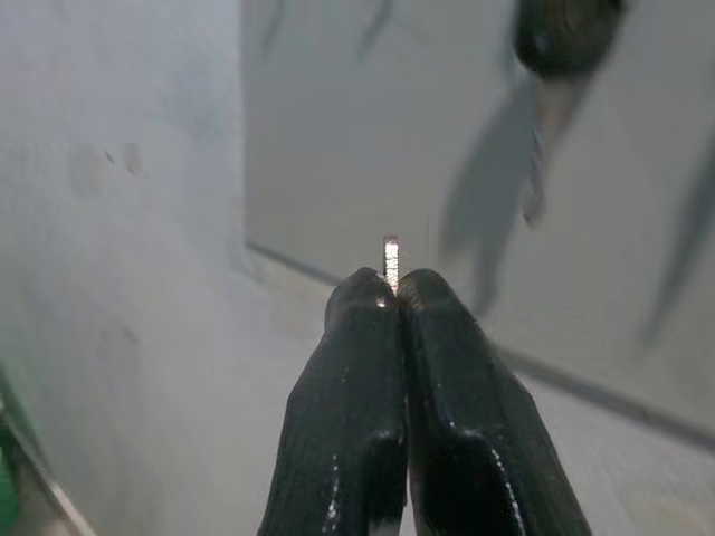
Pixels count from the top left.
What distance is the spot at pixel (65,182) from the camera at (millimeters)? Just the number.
463
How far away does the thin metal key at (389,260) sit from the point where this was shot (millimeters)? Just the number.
113
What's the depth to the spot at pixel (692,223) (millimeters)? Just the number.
127
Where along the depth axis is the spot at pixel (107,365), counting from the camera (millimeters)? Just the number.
556
